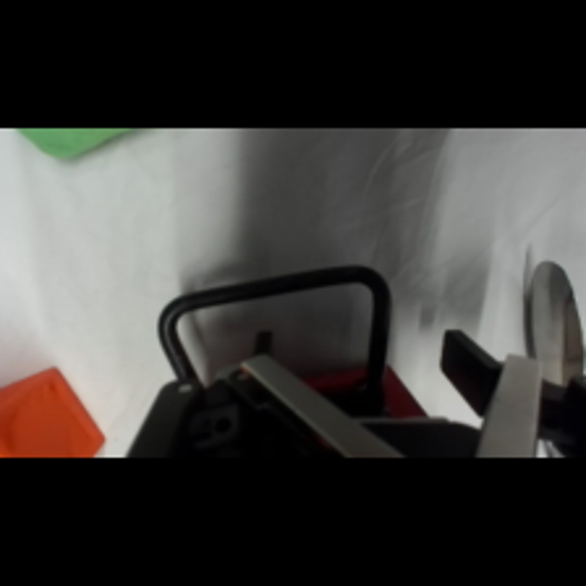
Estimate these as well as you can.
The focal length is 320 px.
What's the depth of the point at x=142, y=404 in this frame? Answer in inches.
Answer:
7.5 in
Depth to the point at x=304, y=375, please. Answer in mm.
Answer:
191 mm
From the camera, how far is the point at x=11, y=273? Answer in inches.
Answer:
6.6 in
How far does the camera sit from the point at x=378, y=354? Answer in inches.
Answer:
6.2 in
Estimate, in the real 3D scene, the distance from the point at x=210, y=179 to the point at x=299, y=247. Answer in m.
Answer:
0.057 m
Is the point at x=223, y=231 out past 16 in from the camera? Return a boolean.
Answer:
False
